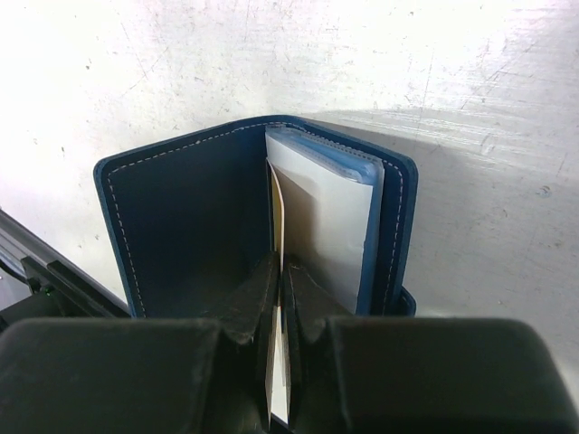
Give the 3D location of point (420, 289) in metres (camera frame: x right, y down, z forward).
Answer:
(0.054, 0.030, 0.144)

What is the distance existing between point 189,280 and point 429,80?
0.366ft

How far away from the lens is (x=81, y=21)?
211 mm

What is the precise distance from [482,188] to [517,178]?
0.010 metres

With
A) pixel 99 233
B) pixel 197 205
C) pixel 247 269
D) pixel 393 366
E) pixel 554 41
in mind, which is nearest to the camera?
pixel 393 366

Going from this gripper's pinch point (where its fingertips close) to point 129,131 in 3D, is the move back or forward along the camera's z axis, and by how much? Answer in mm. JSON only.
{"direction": "forward", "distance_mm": 75}

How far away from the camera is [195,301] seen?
14.5cm

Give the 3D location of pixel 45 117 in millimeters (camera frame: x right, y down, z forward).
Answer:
(-198, -81, 288)

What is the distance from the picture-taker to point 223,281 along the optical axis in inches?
6.04

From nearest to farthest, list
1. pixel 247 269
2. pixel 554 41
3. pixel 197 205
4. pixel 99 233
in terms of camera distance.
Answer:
pixel 554 41 < pixel 197 205 < pixel 247 269 < pixel 99 233

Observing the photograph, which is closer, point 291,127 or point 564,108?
point 564,108

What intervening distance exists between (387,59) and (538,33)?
0.042 metres

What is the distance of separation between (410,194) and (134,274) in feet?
0.306

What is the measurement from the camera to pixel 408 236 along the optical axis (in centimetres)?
10.5

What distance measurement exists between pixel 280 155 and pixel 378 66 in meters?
0.047

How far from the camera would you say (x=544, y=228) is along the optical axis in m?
0.110

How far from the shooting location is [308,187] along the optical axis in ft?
0.405

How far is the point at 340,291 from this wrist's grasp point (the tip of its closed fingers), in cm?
3.5

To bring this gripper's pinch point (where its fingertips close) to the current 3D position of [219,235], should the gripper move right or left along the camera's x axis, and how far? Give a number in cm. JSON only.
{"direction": "left", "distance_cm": 2.5}

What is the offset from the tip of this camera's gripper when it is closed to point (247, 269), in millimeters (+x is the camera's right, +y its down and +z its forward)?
(-15, 6, 12)

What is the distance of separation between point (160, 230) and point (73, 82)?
0.603 ft

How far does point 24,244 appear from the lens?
1.517 ft

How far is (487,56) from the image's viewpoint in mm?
102

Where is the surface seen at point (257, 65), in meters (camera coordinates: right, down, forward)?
(-0.013, -0.063, 0.150)

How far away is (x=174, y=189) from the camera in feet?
0.407

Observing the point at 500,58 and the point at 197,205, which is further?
the point at 197,205
